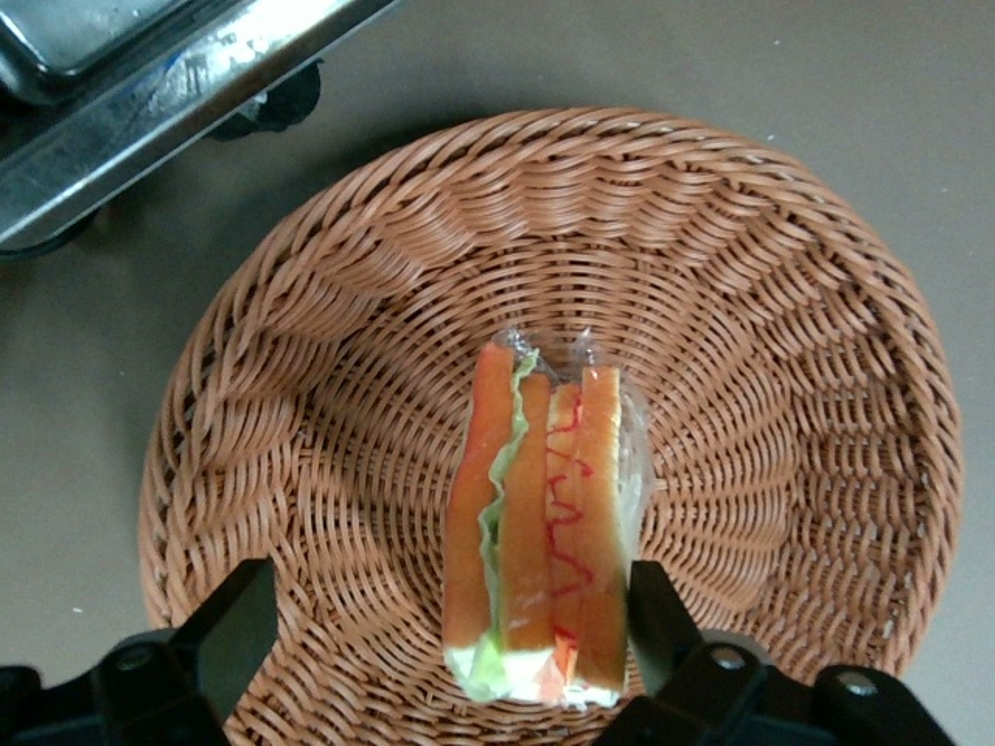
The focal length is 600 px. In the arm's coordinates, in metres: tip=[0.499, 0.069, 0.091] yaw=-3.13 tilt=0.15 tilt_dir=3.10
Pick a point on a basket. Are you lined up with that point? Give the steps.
Basket: pixel (311, 358)
Going straight down, the gripper lands at: (457, 574)
Offset right in the image ≈ -0.044 m
Offset up in the image ≈ 0.051 m
Image right, in the arm's axes = (cos(yaw), sin(yaw)) = (cos(-3.13), sin(-3.13)) = (-1.000, -0.012)
Image up, in the arm's axes = (-sin(yaw), cos(yaw)) = (0.012, -1.000)
Move = offset right × image right + offset up × image up = -0.044 × (-1.000, -0.012) + 0.051 × (0.012, -1.000) = (0.045, -0.050) m
Goal = tip + move = (0.499, 0.069) + (0.045, -0.050) = (0.544, 0.019) m
Distance to move = √(0.045² + (-0.050)²) = 0.067 m
Lined up (within 0.02 m)? 0.067 ≥ 0.02, so no
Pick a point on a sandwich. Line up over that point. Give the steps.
Sandwich: pixel (544, 513)
Going straight down, the gripper lands at: (457, 574)
Offset right in the image ≈ 0.023 m
Offset up in the image ≈ 0.018 m
Image right, in the arm's axes = (cos(yaw), sin(yaw)) = (cos(-3.13), sin(-3.13)) = (-1.000, -0.012)
Image up, in the arm's axes = (-sin(yaw), cos(yaw)) = (0.012, -1.000)
Move = offset right × image right + offset up × image up = 0.023 × (-1.000, -0.012) + 0.018 × (0.012, -1.000) = (-0.023, -0.018) m
Goal = tip + move = (0.499, 0.069) + (-0.023, -0.018) = (0.476, 0.051) m
Distance to move = √((-0.023)² + (-0.018)²) = 0.029 m
Lined up to begin with (within 0.02 m)? 0.029 ≥ 0.02, so no
